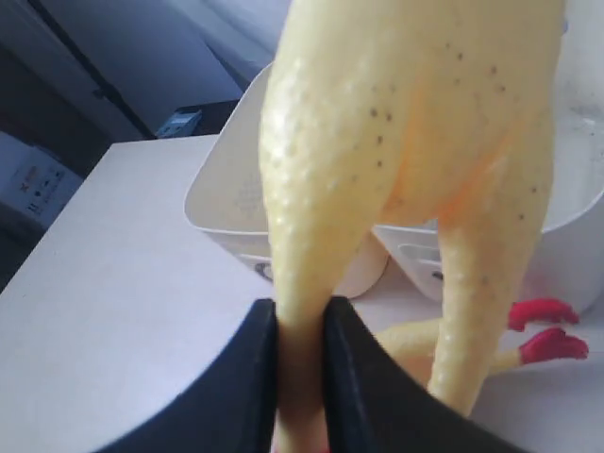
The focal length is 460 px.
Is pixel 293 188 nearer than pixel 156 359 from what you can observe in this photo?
Yes

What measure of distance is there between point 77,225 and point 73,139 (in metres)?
1.122

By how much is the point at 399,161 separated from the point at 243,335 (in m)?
0.052

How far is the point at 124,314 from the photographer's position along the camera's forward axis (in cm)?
64.2

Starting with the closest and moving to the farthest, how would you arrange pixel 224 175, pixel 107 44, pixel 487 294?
1. pixel 487 294
2. pixel 224 175
3. pixel 107 44

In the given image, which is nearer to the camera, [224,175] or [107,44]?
[224,175]

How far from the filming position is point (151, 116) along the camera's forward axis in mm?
1592

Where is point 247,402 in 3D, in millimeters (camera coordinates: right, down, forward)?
(-8, 30, 72)

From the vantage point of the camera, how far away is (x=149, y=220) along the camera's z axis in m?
0.758

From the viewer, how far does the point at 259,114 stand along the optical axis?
1.810 ft

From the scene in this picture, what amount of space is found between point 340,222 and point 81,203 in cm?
92.4

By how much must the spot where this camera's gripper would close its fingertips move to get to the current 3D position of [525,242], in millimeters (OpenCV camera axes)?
(62, -22, 8)

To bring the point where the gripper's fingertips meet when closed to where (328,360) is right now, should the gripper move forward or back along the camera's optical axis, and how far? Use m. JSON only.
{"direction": "back", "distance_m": 0.022}

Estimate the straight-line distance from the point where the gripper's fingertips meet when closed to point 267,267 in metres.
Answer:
0.340

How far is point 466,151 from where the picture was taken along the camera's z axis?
0.112m

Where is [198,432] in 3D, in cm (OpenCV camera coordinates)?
(-1.4, 3.1, 6.3)

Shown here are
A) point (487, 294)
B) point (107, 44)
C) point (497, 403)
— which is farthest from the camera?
point (107, 44)

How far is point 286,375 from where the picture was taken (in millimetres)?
107

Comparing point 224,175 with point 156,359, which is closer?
point 224,175

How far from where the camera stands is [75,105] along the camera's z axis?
73.85 inches

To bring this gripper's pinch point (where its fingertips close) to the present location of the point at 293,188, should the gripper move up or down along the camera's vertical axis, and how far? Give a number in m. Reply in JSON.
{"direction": "up", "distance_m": 0.036}

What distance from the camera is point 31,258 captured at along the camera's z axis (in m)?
0.879

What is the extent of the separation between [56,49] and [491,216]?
1815mm

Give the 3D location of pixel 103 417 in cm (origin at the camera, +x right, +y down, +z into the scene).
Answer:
(-22.9, 24.5, 54.5)

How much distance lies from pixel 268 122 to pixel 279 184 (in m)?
0.016

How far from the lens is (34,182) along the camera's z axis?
160.8 centimetres
